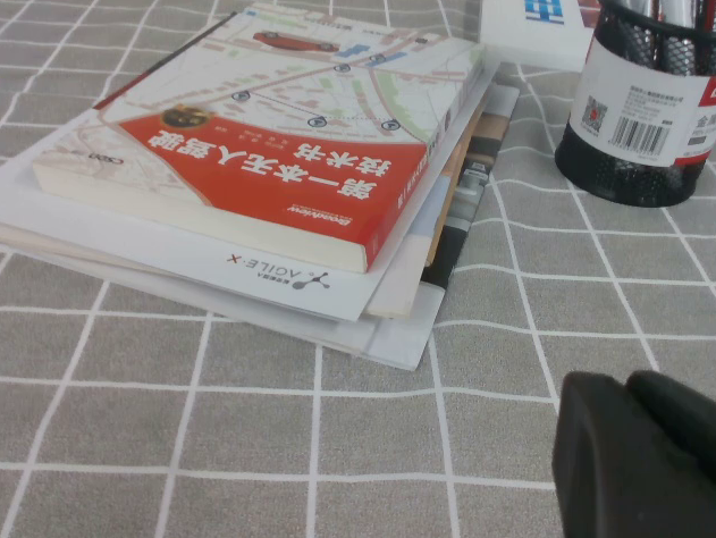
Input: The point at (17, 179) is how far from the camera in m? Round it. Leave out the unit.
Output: 0.35
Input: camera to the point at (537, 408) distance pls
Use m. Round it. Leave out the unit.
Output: 0.28
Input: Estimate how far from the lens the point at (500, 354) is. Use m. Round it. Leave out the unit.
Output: 0.30
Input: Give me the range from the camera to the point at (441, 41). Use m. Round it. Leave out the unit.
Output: 0.48
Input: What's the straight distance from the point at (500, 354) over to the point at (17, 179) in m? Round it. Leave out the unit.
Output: 0.25
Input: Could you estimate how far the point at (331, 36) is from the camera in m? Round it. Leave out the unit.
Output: 0.48
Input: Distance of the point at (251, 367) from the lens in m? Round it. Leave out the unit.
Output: 0.28
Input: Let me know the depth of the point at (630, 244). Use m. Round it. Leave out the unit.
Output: 0.37
